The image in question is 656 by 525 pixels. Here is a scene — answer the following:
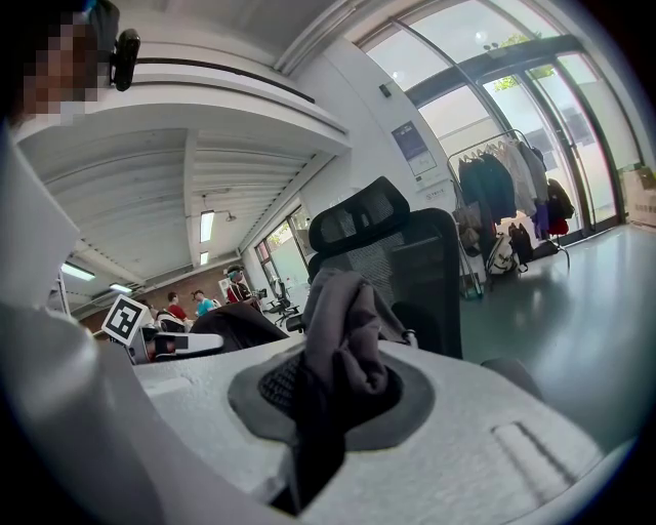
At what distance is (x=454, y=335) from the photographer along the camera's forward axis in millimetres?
327

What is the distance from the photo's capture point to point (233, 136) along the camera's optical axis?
50.44 inches

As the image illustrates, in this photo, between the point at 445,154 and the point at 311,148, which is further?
the point at 311,148

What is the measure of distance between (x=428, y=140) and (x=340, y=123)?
1.213 m

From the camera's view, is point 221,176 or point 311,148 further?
point 311,148

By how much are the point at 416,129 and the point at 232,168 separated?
2424 millimetres

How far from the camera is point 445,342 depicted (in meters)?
0.341

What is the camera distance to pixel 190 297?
3.635 metres

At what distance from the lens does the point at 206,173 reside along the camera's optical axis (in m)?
1.549

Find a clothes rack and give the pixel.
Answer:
(507,206)

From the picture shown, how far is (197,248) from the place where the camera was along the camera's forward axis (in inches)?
126.87

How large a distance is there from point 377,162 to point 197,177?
2379 mm

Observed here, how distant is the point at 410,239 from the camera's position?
0.410 m

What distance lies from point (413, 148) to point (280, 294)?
4154mm

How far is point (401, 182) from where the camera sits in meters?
1.741

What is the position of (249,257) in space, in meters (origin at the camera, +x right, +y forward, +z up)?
(-2.503, 4.396, -0.062)

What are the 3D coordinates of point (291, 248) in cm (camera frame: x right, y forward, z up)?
(-102.0, 384.7, 18.2)
